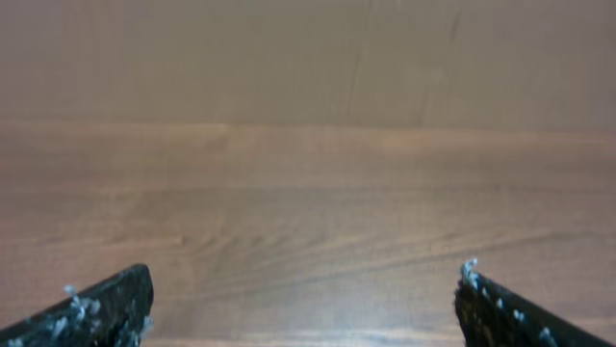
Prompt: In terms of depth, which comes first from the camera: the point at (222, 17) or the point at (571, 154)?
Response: the point at (222, 17)

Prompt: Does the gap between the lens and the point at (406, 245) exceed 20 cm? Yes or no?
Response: yes

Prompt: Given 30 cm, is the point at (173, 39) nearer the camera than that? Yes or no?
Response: no

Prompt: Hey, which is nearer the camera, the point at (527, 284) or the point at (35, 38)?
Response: the point at (527, 284)

